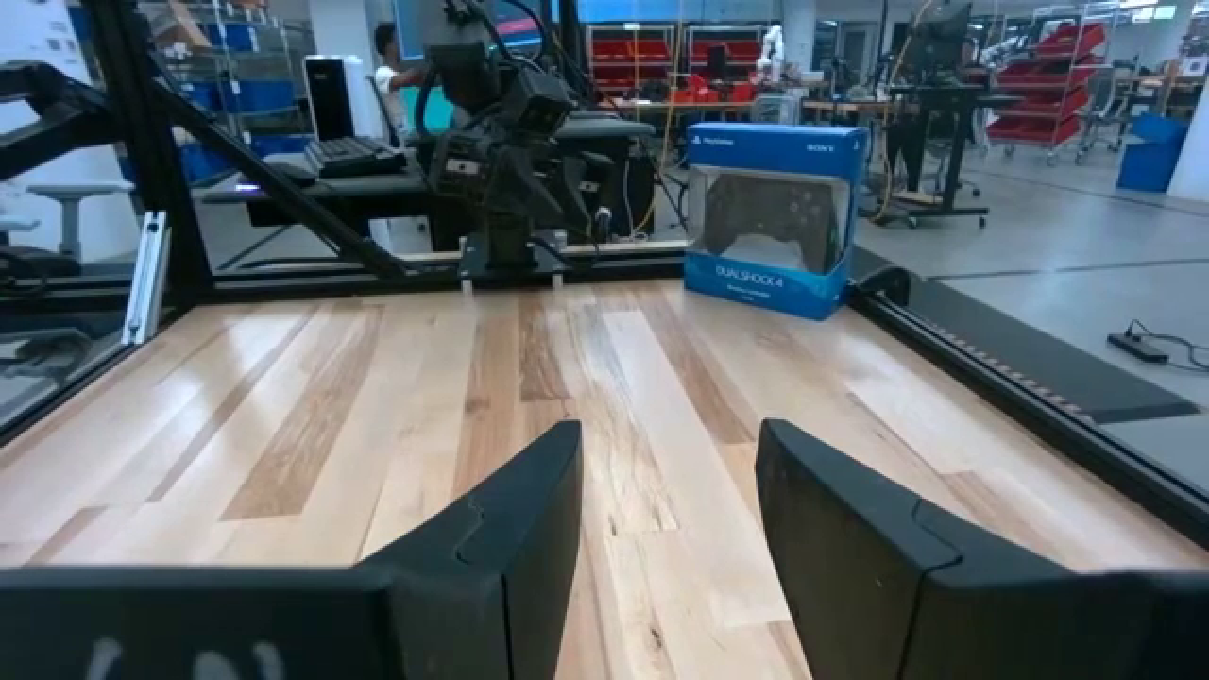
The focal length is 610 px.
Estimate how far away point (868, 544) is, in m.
0.066
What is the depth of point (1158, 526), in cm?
35.1
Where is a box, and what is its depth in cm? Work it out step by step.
Pixel: (775, 172)
Endpoints: (771, 309), (778, 126)
Size in the image = √((778 - 771)² + (309 - 126)²) = 183 px
Real size ≈ 19.2 cm
Depth = focal length × real size / size in the image = 610 × 19.2 / 183 = 64.0 cm
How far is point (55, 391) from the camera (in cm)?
50.3
